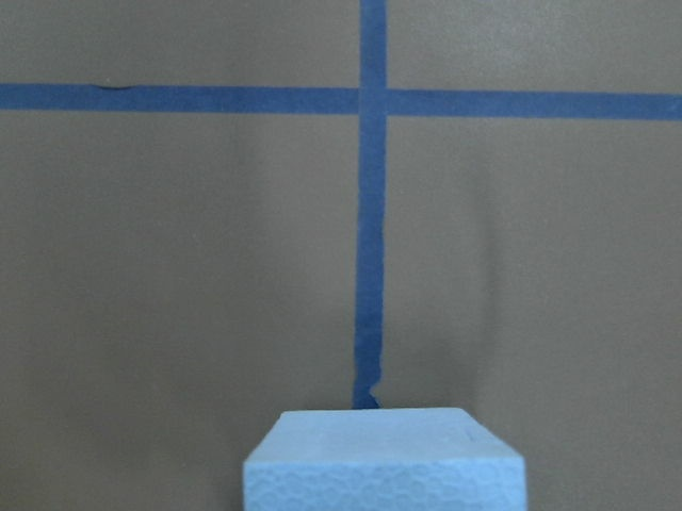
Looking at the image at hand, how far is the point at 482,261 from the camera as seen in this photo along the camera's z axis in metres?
0.175

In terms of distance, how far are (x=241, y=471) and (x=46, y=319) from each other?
8.7 centimetres

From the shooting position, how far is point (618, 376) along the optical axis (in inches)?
6.77

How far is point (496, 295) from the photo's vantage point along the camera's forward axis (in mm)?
174

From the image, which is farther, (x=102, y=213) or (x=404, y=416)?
(x=102, y=213)

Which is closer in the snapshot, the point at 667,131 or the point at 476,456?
the point at 476,456

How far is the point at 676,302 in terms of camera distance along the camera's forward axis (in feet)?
0.570

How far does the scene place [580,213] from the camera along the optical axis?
17.6 centimetres

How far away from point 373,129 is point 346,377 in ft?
0.292

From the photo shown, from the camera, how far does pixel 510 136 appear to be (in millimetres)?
178

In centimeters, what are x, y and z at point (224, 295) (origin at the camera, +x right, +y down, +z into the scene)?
(-4.1, 1.3, 17.5)

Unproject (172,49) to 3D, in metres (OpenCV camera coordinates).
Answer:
(-0.062, -0.077, 0.182)

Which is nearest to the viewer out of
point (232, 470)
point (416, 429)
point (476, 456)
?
point (476, 456)

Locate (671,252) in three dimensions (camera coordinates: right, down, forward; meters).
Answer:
(0.117, -0.002, 0.175)

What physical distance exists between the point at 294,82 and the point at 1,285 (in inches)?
5.03

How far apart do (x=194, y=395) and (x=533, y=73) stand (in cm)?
16.7

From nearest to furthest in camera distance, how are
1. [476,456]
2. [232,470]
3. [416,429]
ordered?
[476,456], [416,429], [232,470]

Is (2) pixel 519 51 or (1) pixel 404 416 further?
(2) pixel 519 51

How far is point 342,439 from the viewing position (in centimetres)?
12.8

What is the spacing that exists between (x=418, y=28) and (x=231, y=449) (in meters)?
0.165

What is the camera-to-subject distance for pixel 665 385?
172mm

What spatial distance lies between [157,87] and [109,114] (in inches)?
0.78

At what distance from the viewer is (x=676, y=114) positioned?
0.586 feet
